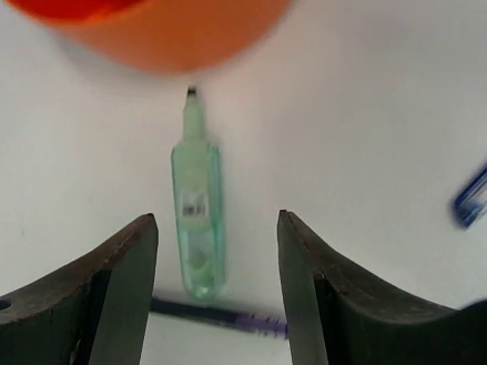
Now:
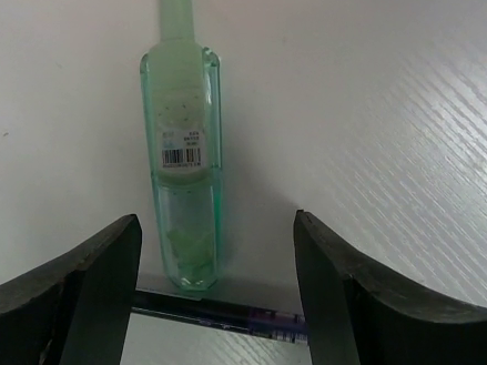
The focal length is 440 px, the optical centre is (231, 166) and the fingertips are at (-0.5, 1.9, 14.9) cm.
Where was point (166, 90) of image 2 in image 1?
[185, 169]
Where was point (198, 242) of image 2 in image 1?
[204, 266]
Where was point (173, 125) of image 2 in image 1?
[189, 191]
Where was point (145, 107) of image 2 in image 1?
[173, 180]
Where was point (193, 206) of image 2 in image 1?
[202, 242]
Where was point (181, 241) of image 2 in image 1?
[194, 265]
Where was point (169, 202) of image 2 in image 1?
[187, 240]
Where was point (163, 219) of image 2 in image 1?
[183, 251]
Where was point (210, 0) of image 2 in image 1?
[213, 114]
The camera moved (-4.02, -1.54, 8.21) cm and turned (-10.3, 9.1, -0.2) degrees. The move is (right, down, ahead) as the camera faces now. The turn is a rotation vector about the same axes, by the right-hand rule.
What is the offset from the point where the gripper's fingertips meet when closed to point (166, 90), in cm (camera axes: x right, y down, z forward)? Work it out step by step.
In image 1: (185, 169)
Lens distortion: small
Corrected for the turn = (185, 169) rotated by (10.3, -9.1, 0.2) degrees = (111, 88)
Disparity in x = 111 − 166 = -55 px
Pixels from centre = 111 − 231 = -120 px
Depth = (focal length × move right − pixels from centre × move ahead) ÷ disparity = (440 × (-4.02) − (-120) × 8.21) ÷ (-55) = (-1768.8 − (-985.2)) ÷ (-55) = -783.6 ÷ (-55) = 14.2 cm
Right of the camera = (x − centre x) × depth ÷ focal length = (166 − 231) × 14.2 ÷ 440 = -2.1 cm
Down from the camera = (y − centre y) × depth ÷ focal length = (90 − 166) × 14.2 ÷ 440 = -2.5 cm
Offset = (right, down, depth) − fingertips = (-2.1, -2.5, 14.2) − (-0.5, 1.9, 14.9) = (-1.6, -4.4, -0.7) cm
Between the fingers? no
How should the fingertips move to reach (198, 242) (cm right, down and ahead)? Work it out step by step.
In image 1: (204, 266)
Lens distortion: small
Corrected for the turn = (204, 266) rotated by (10.3, -9.1, 0.2) degrees = (134, 186)
Disparity in x = 134 − 198 = -64 px
Pixels from centre = 134 − 231 = -97 px
Depth = (focal length × move right − pixels from centre × move ahead) ÷ disparity = (440 × (-4.02) − (-97) × 8.21) ÷ (-64) = (-1768.8 − (-796.37)) ÷ (-64) = -972.43 ÷ (-64) = 15.2 cm
Right of the camera = (x − centre x) × depth ÷ focal length = (198 − 231) × 15.2 ÷ 440 = -1.1 cm
Down from the camera = (y − centre y) × depth ÷ focal length = (242 − 166) × 15.2 ÷ 440 = 2.6 cm
Offset = (right, down, depth) − fingertips = (-1.1, 2.6, 15.2) − (-0.5, 1.9, 14.9) = (-0.6, 0.7, 0.3) cm
Between the fingers? yes
